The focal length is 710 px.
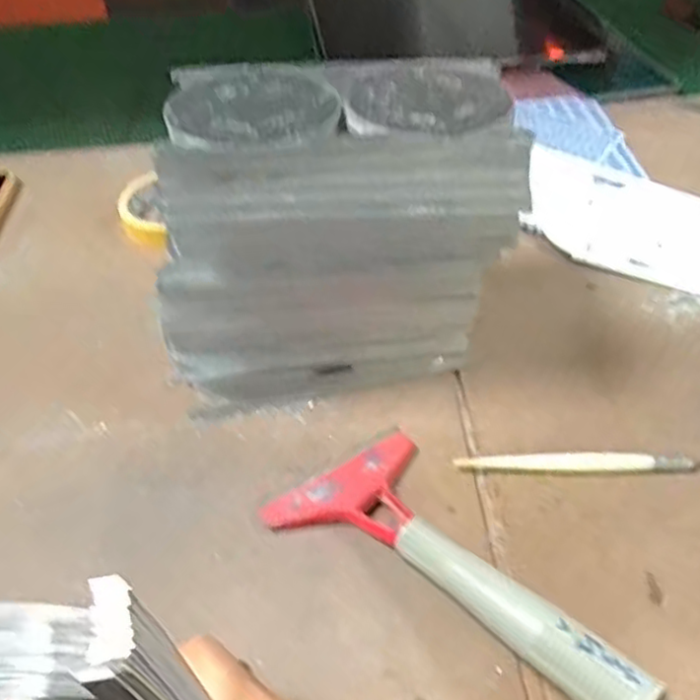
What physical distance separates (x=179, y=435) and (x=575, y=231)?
0.35 m

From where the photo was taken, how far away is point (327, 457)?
431mm

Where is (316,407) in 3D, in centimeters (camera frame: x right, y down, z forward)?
(-2.2, 3.8, 46.4)

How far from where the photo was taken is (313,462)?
42.8 cm

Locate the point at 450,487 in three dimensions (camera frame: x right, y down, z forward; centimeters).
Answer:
(5.8, 8.0, 41.2)

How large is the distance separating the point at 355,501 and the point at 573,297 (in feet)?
0.77

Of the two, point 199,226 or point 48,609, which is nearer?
point 48,609

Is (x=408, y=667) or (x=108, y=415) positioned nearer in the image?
(x=408, y=667)

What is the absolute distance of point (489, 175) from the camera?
36.5cm

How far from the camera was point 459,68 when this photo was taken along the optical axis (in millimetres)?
429

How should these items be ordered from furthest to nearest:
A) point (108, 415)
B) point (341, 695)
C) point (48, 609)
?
point (108, 415) > point (341, 695) > point (48, 609)

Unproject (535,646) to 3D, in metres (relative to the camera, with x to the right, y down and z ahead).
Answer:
(0.083, 0.132, 0.316)

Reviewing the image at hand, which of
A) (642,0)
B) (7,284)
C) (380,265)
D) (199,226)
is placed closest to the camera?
(199,226)

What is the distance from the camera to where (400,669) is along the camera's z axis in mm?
340

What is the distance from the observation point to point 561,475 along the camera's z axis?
0.41 m

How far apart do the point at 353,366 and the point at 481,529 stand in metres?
0.14

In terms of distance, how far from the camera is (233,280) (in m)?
0.42

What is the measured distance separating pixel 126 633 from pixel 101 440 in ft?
1.04

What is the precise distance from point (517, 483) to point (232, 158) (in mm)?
240

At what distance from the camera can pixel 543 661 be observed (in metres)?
0.31

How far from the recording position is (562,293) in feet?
1.72

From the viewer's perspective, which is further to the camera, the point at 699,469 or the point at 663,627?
the point at 699,469

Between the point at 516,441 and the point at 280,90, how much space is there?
252 millimetres
